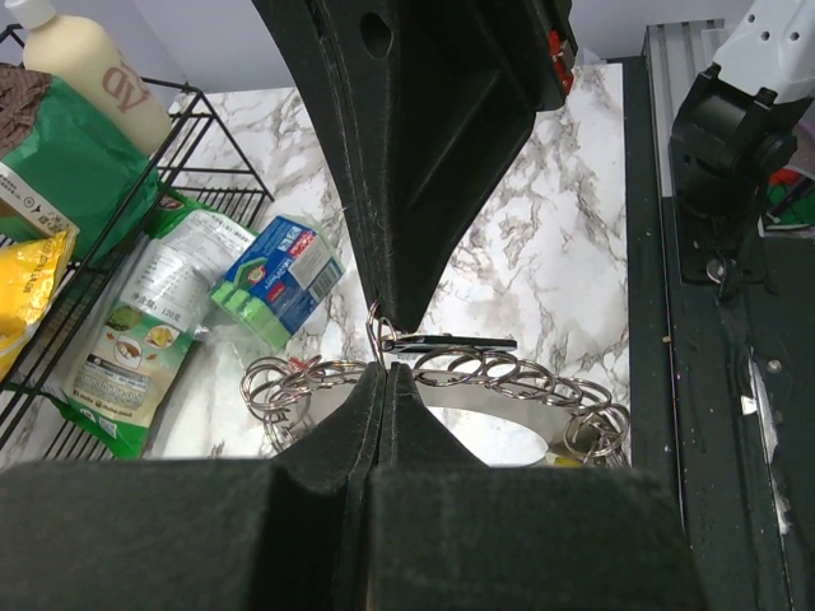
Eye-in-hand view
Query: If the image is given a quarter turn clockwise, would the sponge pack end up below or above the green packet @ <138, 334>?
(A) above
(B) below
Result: (B)
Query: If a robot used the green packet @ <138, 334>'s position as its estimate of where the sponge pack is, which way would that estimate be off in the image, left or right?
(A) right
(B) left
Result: (B)
